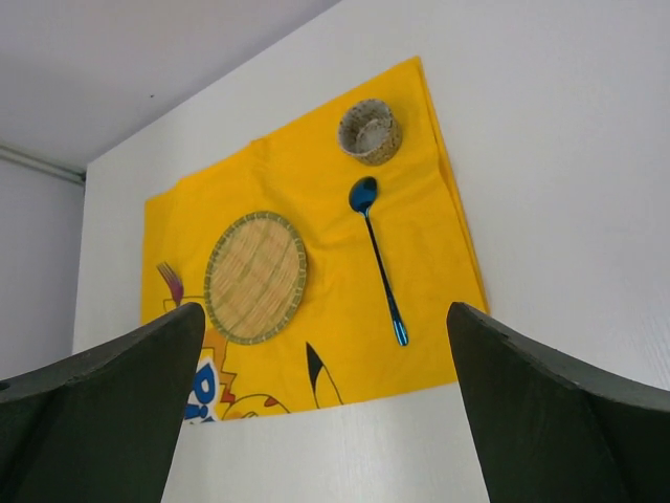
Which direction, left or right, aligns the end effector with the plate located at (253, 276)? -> Left.
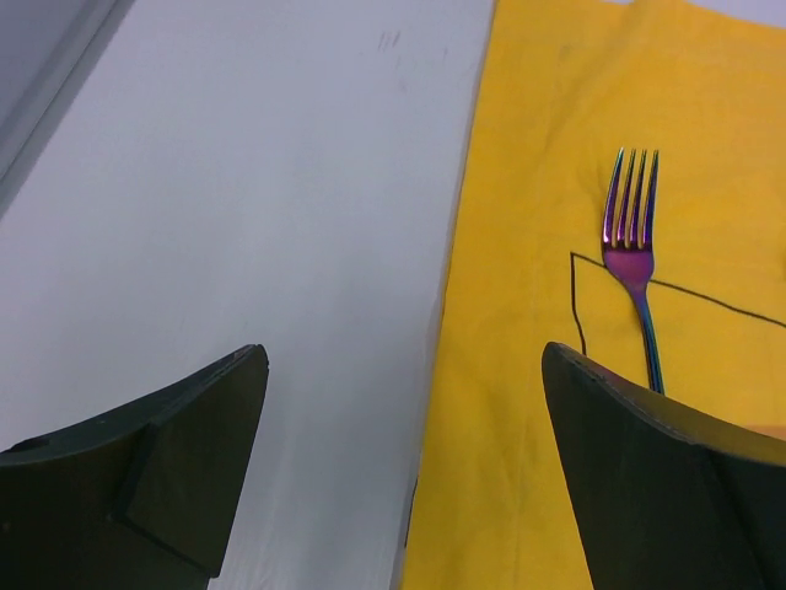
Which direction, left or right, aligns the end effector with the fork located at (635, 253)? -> Right.
